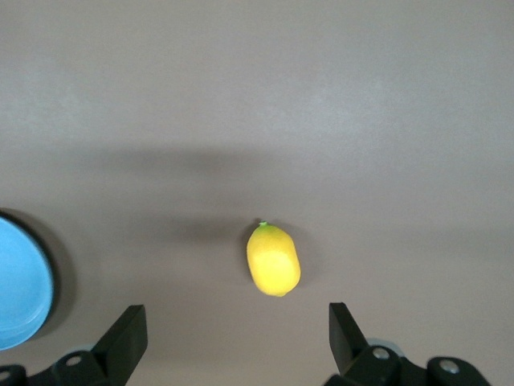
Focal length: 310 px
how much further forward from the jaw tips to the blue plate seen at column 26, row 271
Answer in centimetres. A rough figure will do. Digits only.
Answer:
25
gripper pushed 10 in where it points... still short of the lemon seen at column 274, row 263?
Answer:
No
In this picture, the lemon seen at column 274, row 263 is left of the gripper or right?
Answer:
right
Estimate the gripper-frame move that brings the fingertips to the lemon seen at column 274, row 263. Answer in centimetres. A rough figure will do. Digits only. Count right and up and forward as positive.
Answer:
(3, -4, 18)
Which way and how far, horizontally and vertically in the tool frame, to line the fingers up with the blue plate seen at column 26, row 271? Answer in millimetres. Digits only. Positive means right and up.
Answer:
(-301, -73)
